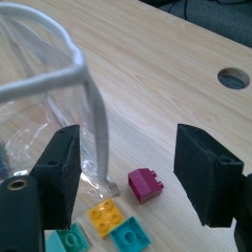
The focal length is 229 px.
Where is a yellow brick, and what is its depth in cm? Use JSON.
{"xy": [106, 214], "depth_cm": 25.0}
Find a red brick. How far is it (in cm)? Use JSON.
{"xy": [145, 184], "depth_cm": 25.4}
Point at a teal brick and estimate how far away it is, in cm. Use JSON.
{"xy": [129, 235], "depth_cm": 23.8}
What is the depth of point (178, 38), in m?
0.431
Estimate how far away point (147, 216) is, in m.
0.265
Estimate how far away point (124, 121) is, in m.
0.338
